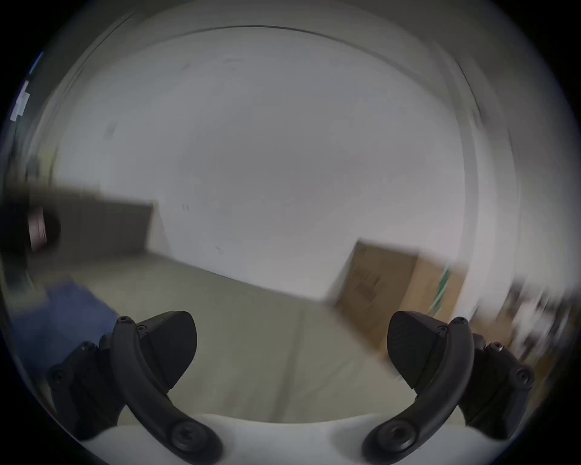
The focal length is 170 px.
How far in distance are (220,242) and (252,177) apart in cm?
48.1

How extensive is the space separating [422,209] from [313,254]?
110.7 centimetres

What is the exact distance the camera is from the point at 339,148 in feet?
3.738

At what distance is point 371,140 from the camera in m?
1.163

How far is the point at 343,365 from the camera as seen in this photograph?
533 millimetres

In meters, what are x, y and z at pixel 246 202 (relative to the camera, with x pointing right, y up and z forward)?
(-0.287, 0.201, 1.089)

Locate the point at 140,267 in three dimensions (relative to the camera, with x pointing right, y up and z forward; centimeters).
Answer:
(-80.0, -18.3, 67.5)

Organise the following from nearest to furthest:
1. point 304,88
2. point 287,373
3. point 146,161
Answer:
point 287,373 < point 146,161 < point 304,88

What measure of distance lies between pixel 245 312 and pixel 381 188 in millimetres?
1258

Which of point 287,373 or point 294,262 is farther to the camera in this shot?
point 294,262

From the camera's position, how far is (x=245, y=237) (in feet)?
3.602

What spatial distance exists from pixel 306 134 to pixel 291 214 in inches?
23.49

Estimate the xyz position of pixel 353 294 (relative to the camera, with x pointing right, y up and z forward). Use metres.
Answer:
(0.387, -0.377, 0.960)

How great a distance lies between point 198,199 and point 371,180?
125.6cm

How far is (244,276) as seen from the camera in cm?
110.6

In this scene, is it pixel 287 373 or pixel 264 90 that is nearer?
pixel 287 373

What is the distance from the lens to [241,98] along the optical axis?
1.035 metres

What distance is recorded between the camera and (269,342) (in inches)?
22.62

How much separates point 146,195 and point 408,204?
2107 mm

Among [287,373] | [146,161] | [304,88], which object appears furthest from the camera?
[304,88]

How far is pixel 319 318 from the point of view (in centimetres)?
93.8

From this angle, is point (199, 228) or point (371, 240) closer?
point (199, 228)

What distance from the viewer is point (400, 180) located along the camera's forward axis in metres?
1.208
